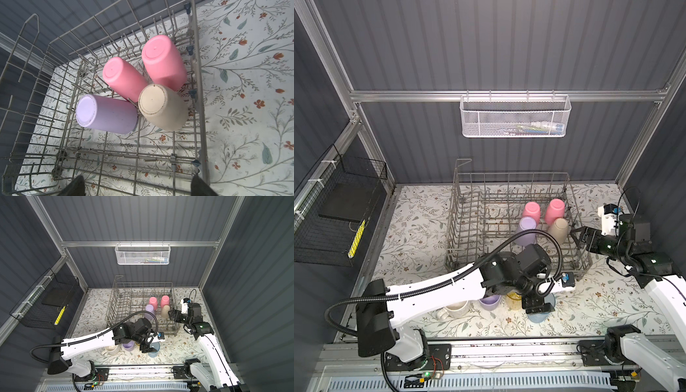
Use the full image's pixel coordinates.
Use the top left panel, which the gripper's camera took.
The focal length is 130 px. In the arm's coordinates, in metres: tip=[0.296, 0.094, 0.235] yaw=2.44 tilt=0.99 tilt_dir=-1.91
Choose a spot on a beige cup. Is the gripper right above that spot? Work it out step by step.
Beige cup: pixel (161, 107)
Spot straight below the gripper: (182, 175)
Offset right in the picture: about 0.002 m
Offset up in the picture: about 0.088 m
Picture right, in the arm's axes = (cos(yaw), sin(yaw)) = (cos(2.44), sin(2.44)) = (-0.764, 0.645)
Picture up, in the arm's axes = (-sin(yaw), cos(yaw)) = (-0.645, -0.764)
Move = offset right * picture right + offset up * picture up = 0.002 * (-0.764, 0.645) + 0.088 * (-0.645, -0.764) = (-0.058, -0.066) m
New position = tip + move = (0.296, 0.094) + (-0.058, -0.066) = (0.238, 0.028) m
Length of the move = sqrt((-0.058)^2 + (-0.066)^2) = 0.088 m
Lined up (within 0.02 m)? 0.088 >= 0.02, so no
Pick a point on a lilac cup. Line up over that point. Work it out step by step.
Lilac cup: pixel (104, 113)
Spot straight below the gripper: (182, 175)
Offset right in the picture: about -0.109 m
Offset up in the picture: about 0.103 m
Picture right, in the arm's axes = (cos(yaw), sin(yaw)) = (cos(2.44), sin(2.44)) = (-0.764, 0.645)
Picture up, in the arm's axes = (-sin(yaw), cos(yaw)) = (-0.645, -0.764)
Move = offset right * picture right + offset up * picture up = -0.109 * (-0.764, 0.645) + 0.103 * (-0.645, -0.764) = (0.017, -0.149) m
New position = tip + move = (0.296, 0.094) + (0.017, -0.149) = (0.313, -0.055) m
Length of the move = sqrt(0.017^2 + (-0.149)^2) = 0.150 m
Already lined up (within 0.02 m)? 0.150 >= 0.02, so no
